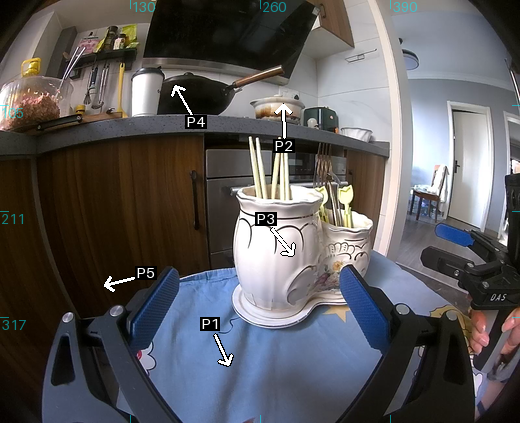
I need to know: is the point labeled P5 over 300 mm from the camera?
Yes.
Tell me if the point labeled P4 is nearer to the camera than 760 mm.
Yes.
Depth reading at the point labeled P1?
150 mm.
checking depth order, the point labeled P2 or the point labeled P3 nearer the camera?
The point labeled P3.
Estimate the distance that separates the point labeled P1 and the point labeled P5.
462 mm.
